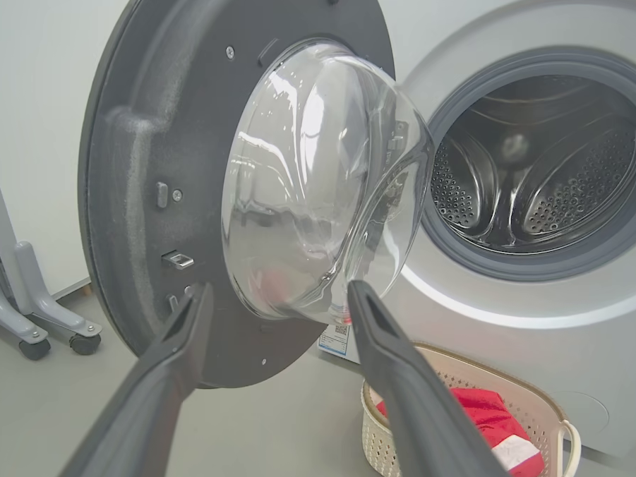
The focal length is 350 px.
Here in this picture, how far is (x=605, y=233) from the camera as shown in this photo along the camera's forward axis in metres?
0.529

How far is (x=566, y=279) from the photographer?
564mm

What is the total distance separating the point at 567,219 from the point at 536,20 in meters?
0.281

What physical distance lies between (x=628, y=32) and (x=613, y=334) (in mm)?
408

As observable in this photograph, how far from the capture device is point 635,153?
0.495 m

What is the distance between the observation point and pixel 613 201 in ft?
1.702

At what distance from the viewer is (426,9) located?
511mm

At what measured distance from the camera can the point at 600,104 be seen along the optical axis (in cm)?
49.3

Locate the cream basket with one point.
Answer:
[478, 371]

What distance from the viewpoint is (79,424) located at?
1.534ft

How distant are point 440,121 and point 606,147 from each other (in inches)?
8.51

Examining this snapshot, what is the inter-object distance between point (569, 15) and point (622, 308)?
406mm

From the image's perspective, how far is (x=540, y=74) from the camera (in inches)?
19.92

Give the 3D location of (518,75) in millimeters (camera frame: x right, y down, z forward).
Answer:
(275, -226, 514)

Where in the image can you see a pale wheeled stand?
[4, 302]

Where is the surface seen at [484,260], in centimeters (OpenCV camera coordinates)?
(27.4, 3.7, 60.9)
